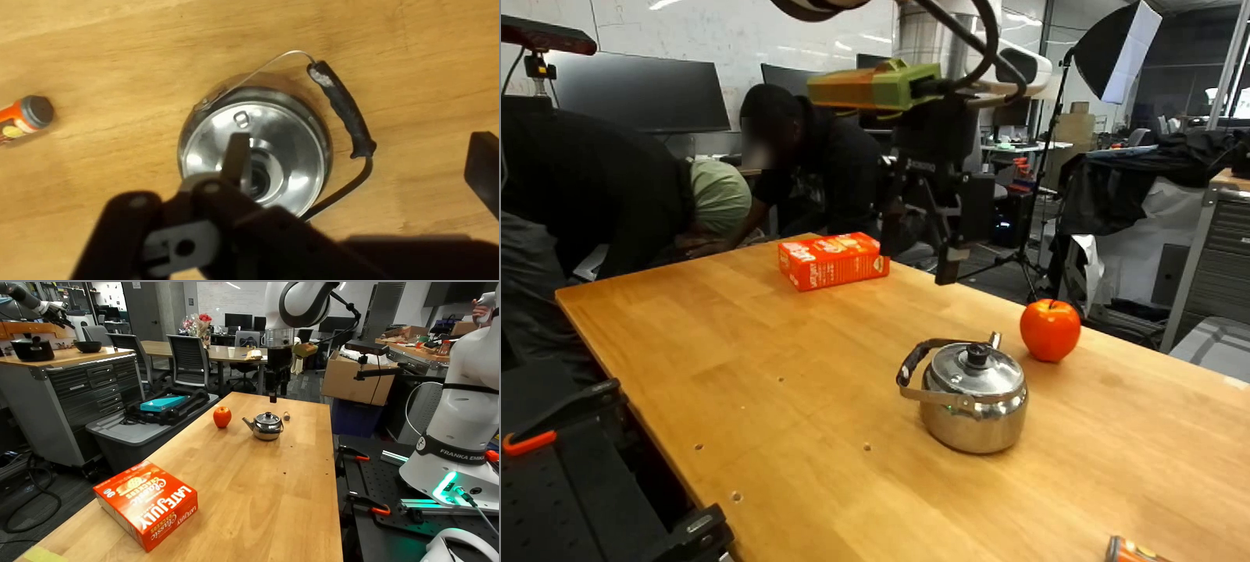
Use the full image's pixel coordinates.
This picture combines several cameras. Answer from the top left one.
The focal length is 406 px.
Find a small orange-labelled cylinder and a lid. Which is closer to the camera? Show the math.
Small orange-labelled cylinder: at (11, 121), depth ~ 31.5 cm
Lid: at (287, 139), depth ~ 26.9 cm
Depths: 26.9 < 31.5
Closer to the camera: lid
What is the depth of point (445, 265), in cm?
8.7
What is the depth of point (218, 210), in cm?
10.4
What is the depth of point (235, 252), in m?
0.097
